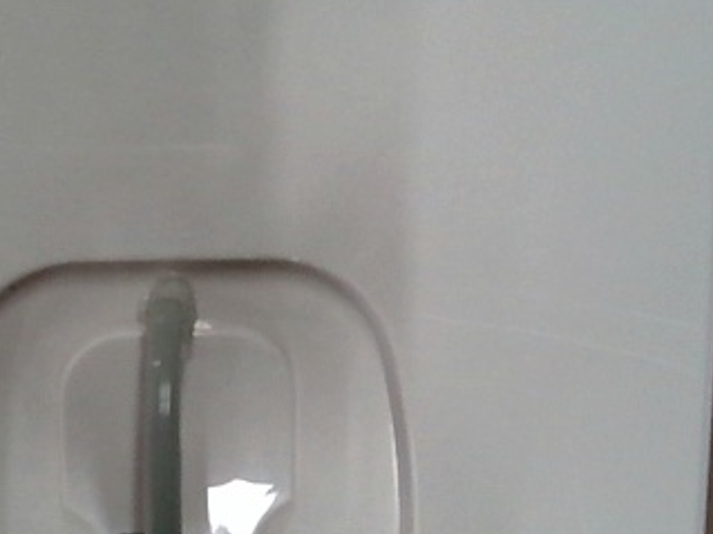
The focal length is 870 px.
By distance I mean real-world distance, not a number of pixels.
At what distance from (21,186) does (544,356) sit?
110 millimetres

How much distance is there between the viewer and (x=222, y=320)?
0.171 metres

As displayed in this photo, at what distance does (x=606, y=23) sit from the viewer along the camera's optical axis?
18.0 centimetres

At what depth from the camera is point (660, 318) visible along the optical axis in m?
0.187

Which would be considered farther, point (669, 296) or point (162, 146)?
point (669, 296)

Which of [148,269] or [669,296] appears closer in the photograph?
[148,269]

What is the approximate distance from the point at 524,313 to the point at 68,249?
92mm

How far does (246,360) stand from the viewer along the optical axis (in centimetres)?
17.3

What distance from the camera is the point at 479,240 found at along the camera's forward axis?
0.180m

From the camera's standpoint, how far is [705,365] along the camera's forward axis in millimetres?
190

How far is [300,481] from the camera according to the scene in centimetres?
17.6

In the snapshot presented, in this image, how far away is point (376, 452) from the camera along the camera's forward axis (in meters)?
0.179

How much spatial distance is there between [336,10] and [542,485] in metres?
0.104

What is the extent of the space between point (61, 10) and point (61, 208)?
0.124ft

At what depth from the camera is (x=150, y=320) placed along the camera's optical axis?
0.165 meters

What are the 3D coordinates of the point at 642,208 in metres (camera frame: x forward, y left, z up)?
(0.185, -0.057, 0.012)

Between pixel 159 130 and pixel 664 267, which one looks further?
pixel 664 267

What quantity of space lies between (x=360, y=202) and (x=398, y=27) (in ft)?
0.112

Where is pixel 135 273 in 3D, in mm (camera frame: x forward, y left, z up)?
(167, 44, -1)

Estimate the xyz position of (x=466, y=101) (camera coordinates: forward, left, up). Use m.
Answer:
(0.176, -0.021, 0.032)

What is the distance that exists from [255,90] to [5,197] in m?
0.053
